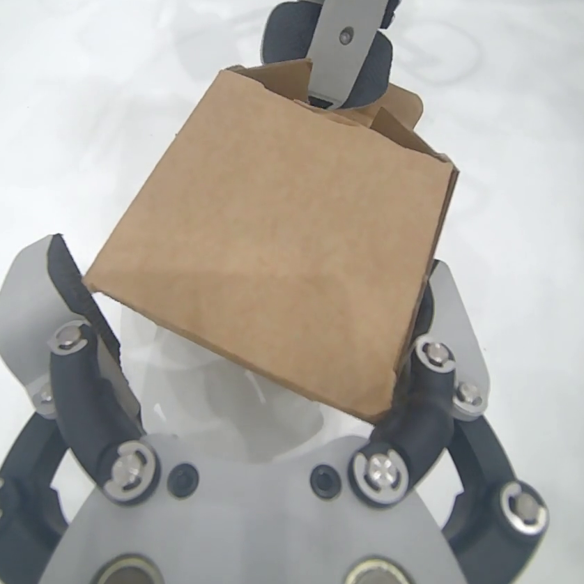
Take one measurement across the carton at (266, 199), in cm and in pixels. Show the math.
Actual span: about 8.7 cm
Edges: (166, 150), (428, 279)
Span in the image = sqrt((428 - 166)^2 + (279 - 150)^2) = 292 px
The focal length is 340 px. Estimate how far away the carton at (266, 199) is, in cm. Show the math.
Distance = focal length * actual span / span in the image = 340 * 8.7 / 292 = 10.1 cm
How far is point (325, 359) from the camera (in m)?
0.08
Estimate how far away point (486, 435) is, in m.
0.07
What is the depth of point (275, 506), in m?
0.05
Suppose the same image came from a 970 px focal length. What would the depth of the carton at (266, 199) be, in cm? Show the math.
Distance = focal length * actual span / span in the image = 970 * 8.7 / 292 = 28.9 cm
